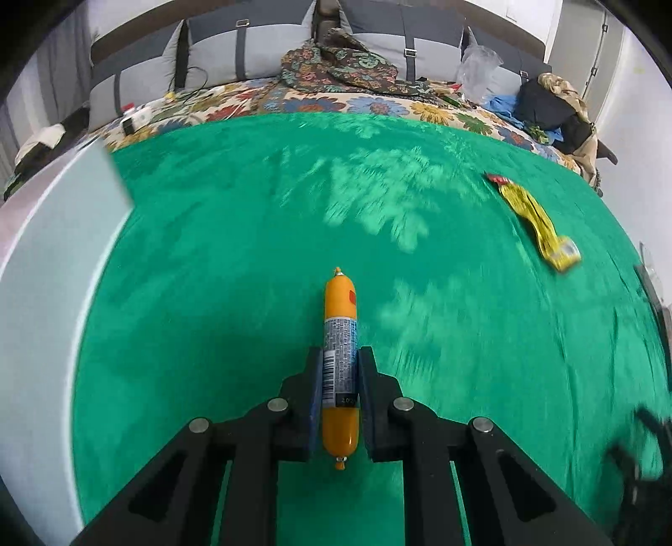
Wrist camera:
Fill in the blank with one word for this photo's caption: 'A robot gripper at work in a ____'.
Bedroom
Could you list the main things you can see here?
There is a black gripper, an orange tube-shaped packet, a shiny yellow wrapper, a green sheet, grey cushions, floral fabric and a clear plastic bag.
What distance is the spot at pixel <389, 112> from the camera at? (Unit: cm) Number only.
57.9
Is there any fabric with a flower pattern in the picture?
Yes, there is colourful floral fabric towards the back, in front of the cushions.
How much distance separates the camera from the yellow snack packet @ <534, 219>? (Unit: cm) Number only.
22.9
